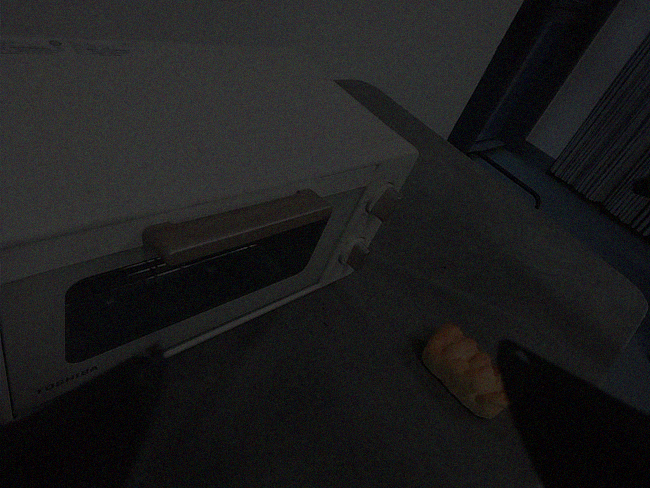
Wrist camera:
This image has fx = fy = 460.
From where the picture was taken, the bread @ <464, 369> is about 49 cm away.
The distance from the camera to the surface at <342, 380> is 47 cm.
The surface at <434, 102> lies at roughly 151 cm from the camera.
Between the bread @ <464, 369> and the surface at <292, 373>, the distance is 18 cm.
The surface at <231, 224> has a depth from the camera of 29 cm.
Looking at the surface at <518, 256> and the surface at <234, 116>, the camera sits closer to the surface at <234, 116>.
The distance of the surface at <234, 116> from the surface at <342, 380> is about 28 cm.
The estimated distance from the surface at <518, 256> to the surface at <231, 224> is 62 cm.
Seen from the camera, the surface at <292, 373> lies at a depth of 46 cm.
